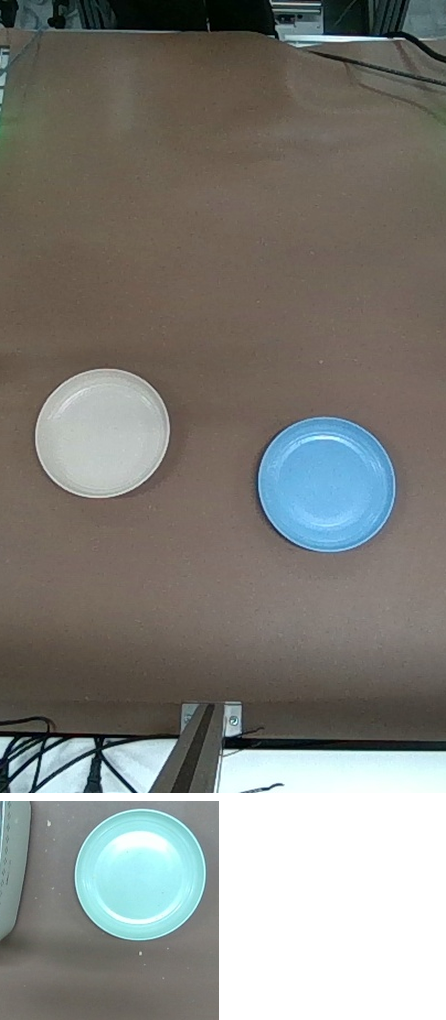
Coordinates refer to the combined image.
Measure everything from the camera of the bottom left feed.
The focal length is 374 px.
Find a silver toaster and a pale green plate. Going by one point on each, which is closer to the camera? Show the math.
Silver toaster: pixel (4, 845), depth ≈ 43.4 cm
Pale green plate: pixel (140, 874), depth ≈ 58.4 cm
Depths: 43.4 < 58.4
Answer: silver toaster
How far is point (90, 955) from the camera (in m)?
0.621
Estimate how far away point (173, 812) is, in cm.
56.9
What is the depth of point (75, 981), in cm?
63.1
